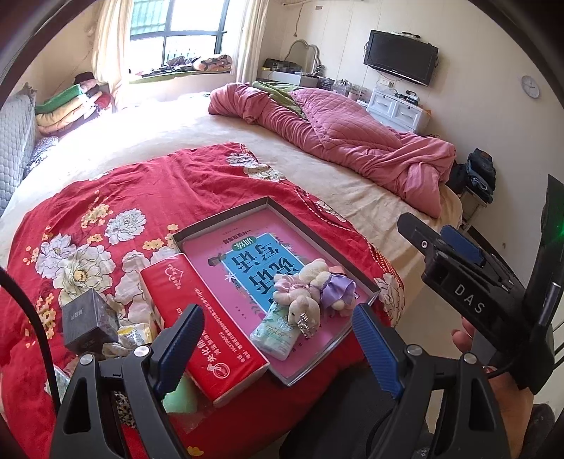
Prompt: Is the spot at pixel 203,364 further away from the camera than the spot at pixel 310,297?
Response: no

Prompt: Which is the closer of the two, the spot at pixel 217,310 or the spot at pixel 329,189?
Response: the spot at pixel 217,310

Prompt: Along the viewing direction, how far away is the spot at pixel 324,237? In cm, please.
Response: roughly 43.4 centimetres

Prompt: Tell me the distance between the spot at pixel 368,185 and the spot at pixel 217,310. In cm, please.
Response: roughly 61.2 centimetres

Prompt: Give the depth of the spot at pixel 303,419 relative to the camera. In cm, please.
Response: roughly 23.7 centimetres

